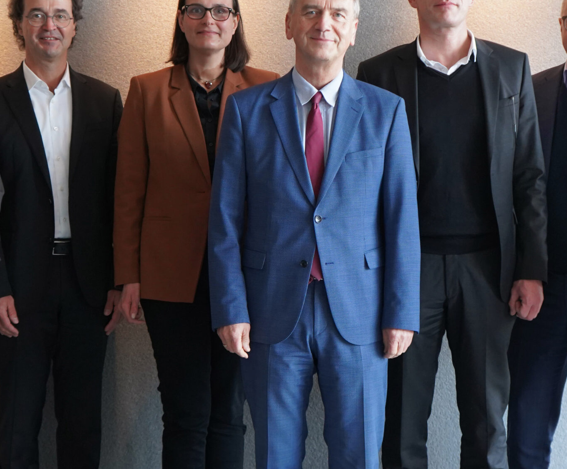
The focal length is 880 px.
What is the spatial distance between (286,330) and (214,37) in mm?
1024

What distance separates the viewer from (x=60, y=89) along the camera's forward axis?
314cm

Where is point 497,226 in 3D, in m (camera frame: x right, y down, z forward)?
(0.69, -0.03, 2.81)

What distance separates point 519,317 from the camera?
121 inches

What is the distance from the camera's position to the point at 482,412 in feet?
9.33

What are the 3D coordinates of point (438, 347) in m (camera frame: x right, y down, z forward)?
(0.51, 0.37, 2.89)

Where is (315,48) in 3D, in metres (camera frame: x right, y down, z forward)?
(0.09, -0.53, 2.55)

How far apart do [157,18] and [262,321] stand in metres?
1.48

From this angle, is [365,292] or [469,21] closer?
[365,292]

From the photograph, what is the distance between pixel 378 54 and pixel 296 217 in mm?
1038

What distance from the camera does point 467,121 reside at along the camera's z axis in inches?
111

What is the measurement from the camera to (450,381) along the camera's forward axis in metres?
3.47

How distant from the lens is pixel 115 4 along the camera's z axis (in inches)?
136

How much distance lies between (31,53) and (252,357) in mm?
1367

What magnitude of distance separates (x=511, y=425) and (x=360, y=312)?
989 millimetres

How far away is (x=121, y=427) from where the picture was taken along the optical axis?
3516 millimetres

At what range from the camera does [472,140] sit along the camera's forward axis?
283cm

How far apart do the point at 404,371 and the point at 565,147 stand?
972 mm

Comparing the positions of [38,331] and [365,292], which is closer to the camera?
[365,292]

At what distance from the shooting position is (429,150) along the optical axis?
2833 mm
